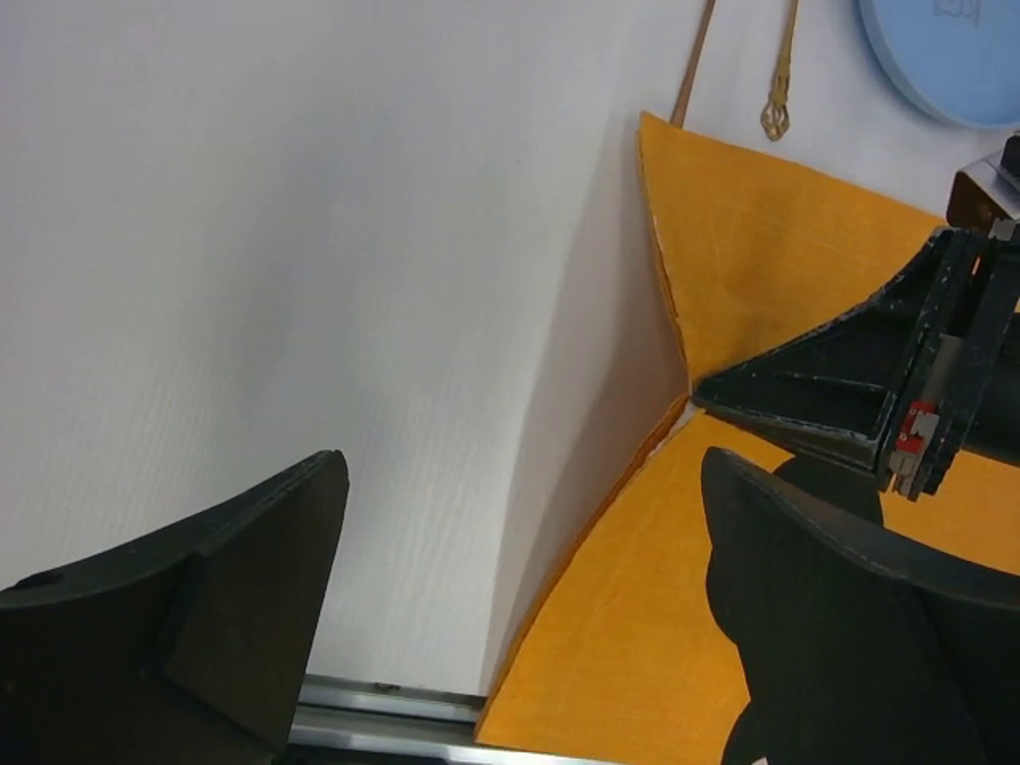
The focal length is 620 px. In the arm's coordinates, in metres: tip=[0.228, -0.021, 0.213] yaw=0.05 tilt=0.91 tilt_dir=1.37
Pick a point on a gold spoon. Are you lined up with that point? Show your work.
Gold spoon: at (773, 115)
Spot straight below the gripper: (415, 417)
Error right in the image ~ 0.227 m
Error up in the image ~ 0.190 m
Image right, in the arm's axes = (cos(yaw), sin(yaw)) = (cos(0.05), sin(0.05)) = (0.999, 0.050)
Image up, in the arm's axes = (-sin(yaw), cos(yaw)) = (-0.050, 0.999)
Move = error right * image right + error up * image up = 0.227 * (0.999, 0.050) + 0.190 * (-0.050, 0.999) = (0.217, 0.201) m
New position = tip + move = (0.228, -0.021) + (0.217, 0.201) = (0.445, 0.180) m
Length of the move = sqrt(0.217**2 + 0.201**2) = 0.296 m
Lined up (within 0.02 m)? 0.296 >= 0.02, so no
